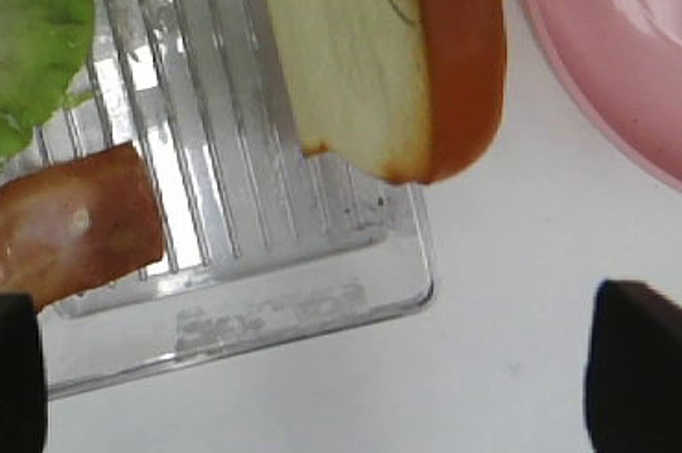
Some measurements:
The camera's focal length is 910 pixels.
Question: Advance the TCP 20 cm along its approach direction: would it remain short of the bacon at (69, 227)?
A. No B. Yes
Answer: A

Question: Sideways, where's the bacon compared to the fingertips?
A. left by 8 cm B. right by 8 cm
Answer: A

